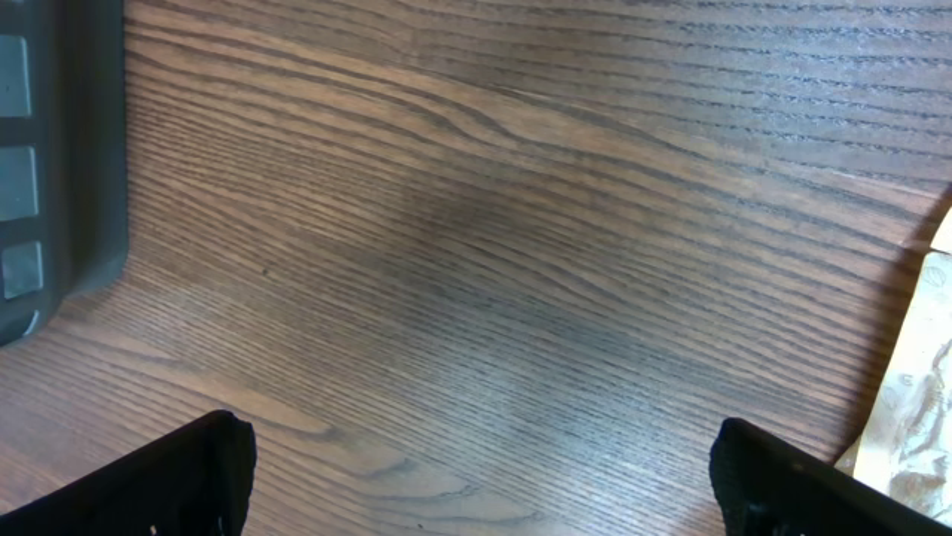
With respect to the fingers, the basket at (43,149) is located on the left.
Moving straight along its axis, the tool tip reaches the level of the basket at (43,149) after 10.8 cm.
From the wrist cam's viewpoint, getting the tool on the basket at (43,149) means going up.
